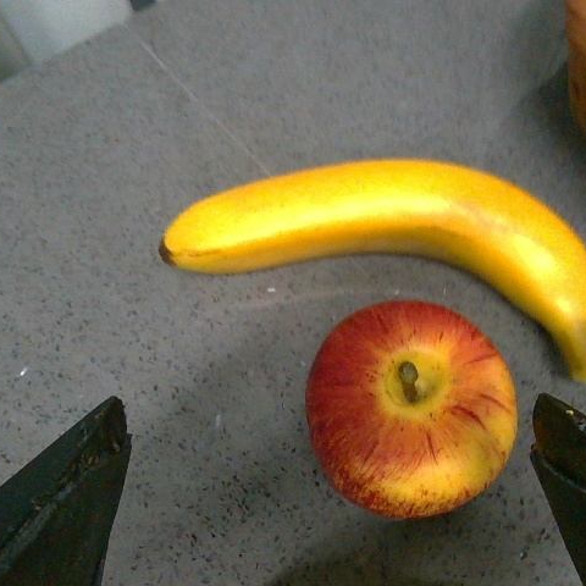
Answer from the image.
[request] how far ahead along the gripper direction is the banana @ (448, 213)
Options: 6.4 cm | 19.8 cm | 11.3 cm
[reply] 11.3 cm
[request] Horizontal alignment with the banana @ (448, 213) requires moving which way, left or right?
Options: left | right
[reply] right
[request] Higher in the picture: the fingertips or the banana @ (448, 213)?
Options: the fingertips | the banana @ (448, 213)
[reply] the banana @ (448, 213)
